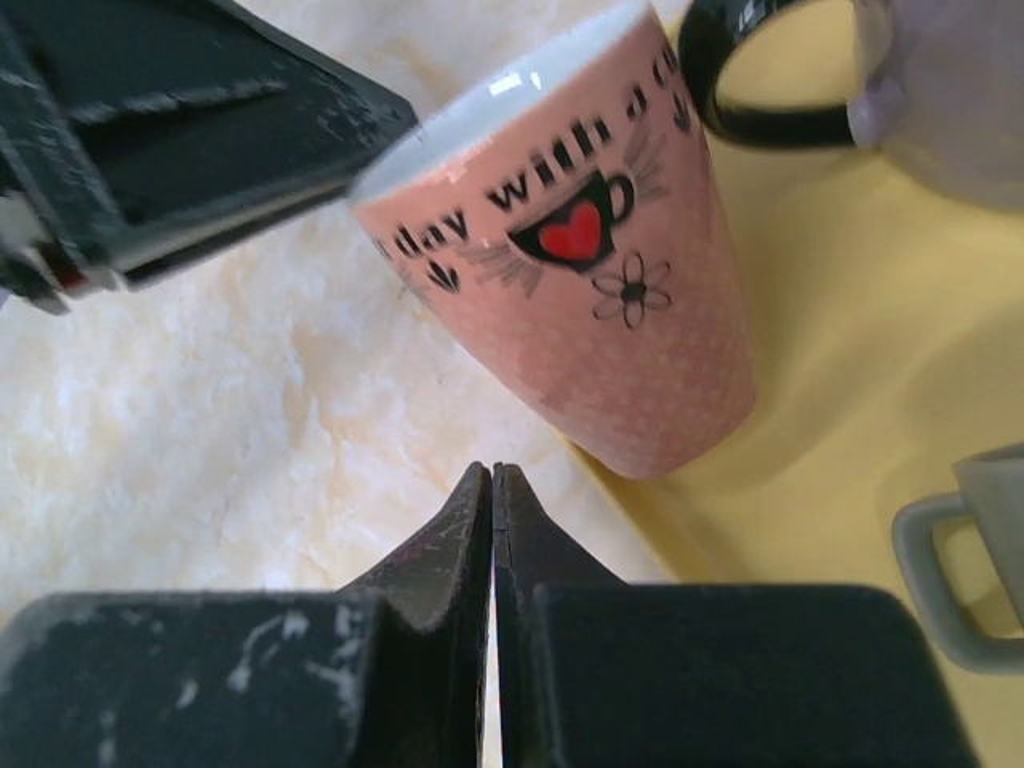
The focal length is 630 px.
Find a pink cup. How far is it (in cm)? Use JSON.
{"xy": [549, 215], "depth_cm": 10.1}
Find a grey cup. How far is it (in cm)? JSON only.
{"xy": [989, 479], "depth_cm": 10.8}
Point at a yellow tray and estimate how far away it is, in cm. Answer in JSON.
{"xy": [887, 284], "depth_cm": 15.7}
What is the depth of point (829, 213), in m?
0.166
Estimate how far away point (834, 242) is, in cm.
16.4
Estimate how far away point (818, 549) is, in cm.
15.7
